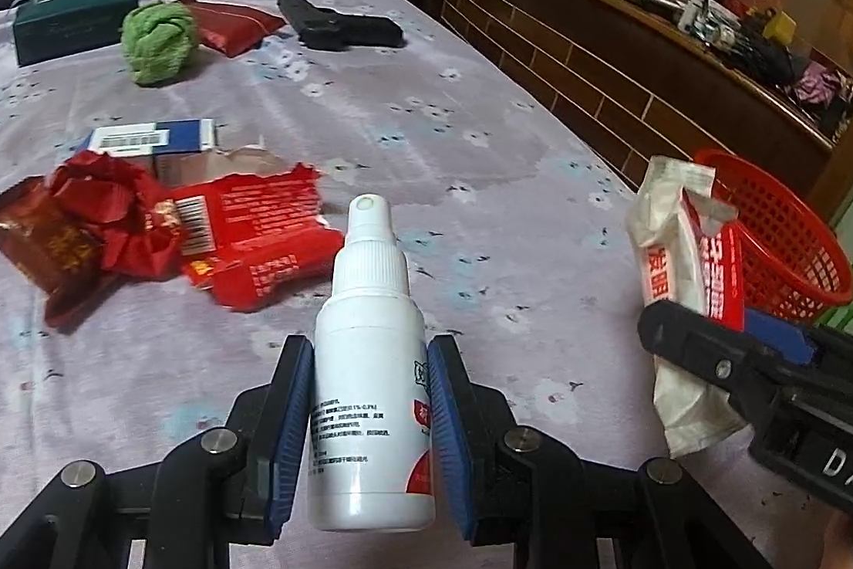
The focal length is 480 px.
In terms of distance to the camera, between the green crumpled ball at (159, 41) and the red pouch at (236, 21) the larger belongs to the red pouch.
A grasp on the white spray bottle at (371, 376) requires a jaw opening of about 0.026 m.
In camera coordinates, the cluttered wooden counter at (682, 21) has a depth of 0.600 m.
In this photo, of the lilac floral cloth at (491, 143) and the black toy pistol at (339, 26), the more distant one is the black toy pistol.
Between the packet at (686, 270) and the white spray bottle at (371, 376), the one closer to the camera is the white spray bottle.
